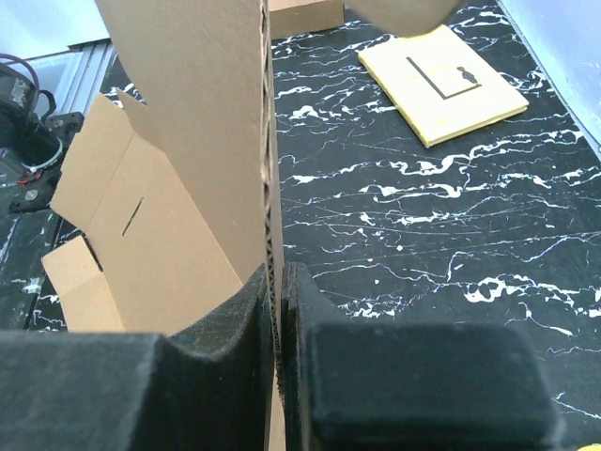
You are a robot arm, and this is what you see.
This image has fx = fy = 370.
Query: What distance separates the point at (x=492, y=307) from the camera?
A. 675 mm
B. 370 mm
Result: B.
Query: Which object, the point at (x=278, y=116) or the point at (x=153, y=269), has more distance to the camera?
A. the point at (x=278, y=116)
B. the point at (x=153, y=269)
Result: A.
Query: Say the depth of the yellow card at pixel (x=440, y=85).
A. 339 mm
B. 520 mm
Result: B.
